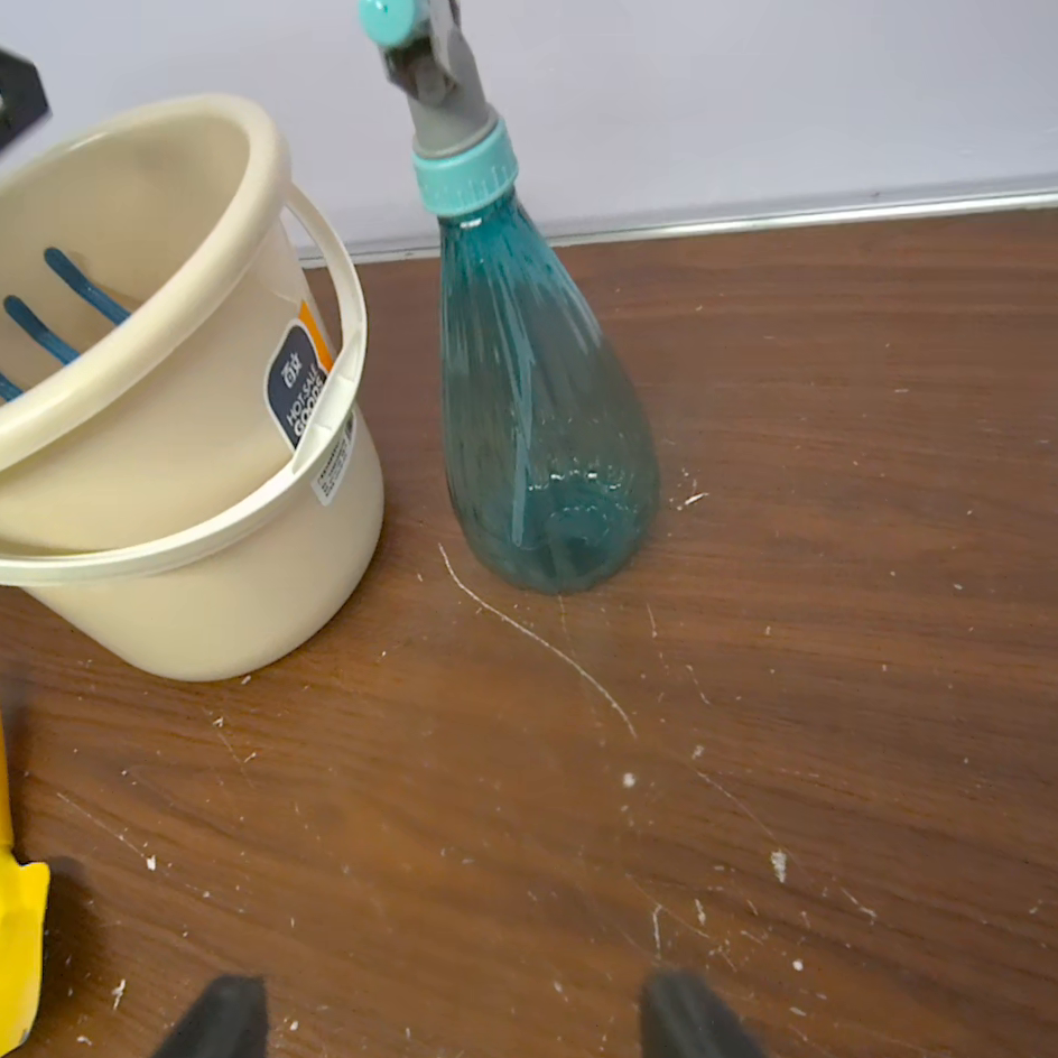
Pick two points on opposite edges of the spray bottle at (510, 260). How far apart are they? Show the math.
True size ~ 20.3 cm
Edge pixels: (467, 44), (576, 589)
Size in the image = sqrt((576 - 467)**2 + (589 - 44)**2) = 556 px
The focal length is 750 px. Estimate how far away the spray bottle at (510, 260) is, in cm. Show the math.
Depth = focal length * true size / size in the image = 750 * 20.3 / 556 = 27.4 cm
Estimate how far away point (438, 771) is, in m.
0.33
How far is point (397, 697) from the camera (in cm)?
35.8
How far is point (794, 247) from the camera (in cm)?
45.1
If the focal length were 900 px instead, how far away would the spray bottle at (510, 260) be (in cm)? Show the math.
Depth = focal length * true size / size in the image = 900 * 20.3 / 556 = 32.9 cm
